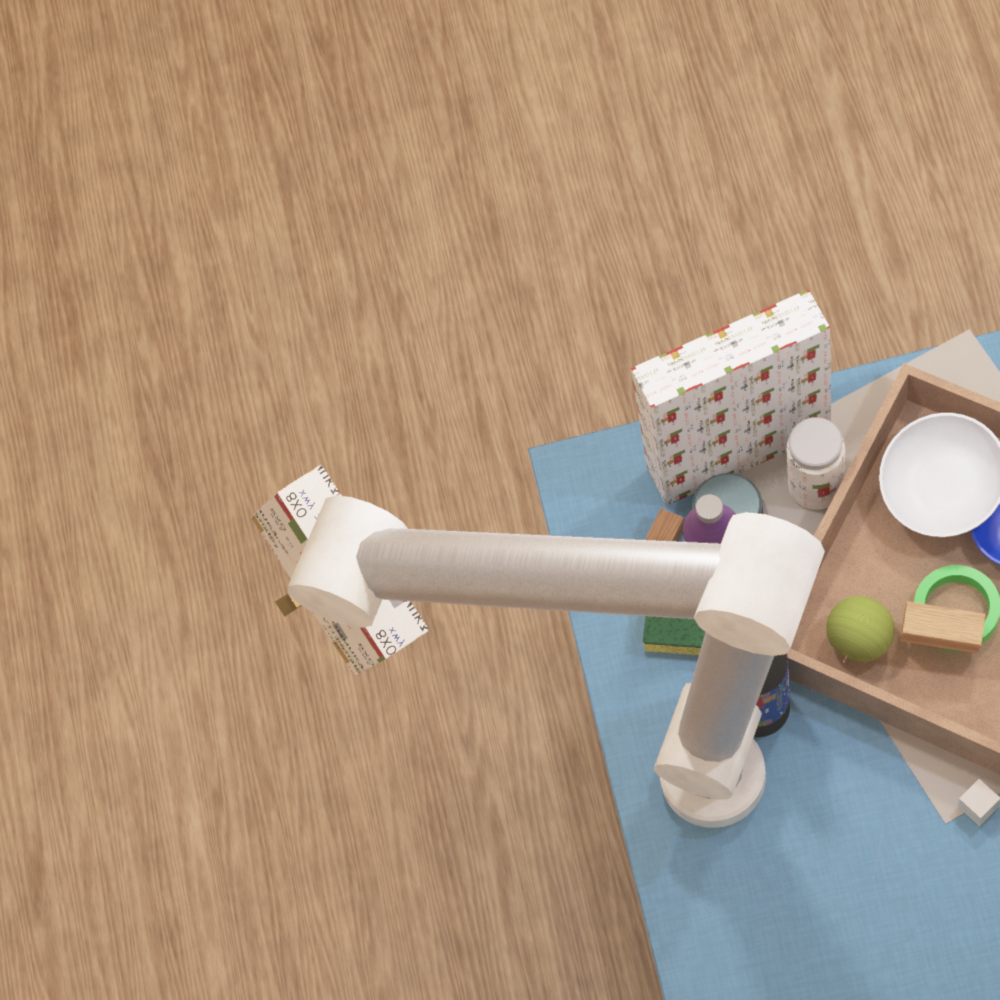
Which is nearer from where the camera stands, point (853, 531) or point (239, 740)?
point (853, 531)

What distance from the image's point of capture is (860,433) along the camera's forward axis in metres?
3.204

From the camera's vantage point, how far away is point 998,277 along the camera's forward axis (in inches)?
158.65

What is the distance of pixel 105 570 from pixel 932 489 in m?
1.438

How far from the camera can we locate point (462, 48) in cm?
431.4

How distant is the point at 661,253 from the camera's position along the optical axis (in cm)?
411.7

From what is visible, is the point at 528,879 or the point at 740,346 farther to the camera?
the point at 528,879

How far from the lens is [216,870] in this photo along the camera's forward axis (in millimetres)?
3800

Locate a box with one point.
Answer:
(733, 395)

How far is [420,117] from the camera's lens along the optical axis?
427.0 cm

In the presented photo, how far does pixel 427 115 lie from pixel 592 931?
1.387m

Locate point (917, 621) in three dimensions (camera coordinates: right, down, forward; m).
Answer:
(0.481, 0.140, 3.013)

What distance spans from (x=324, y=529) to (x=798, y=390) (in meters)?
0.720

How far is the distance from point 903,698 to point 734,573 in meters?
0.744

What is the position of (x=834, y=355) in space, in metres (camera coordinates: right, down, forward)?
(0.513, -0.222, 4.010)

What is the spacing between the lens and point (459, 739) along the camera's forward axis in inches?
151.00

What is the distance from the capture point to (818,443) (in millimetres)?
3062

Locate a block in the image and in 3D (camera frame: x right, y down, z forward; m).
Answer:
[942,627], at (0.509, 0.147, 3.009)

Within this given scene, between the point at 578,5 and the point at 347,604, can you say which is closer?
the point at 347,604
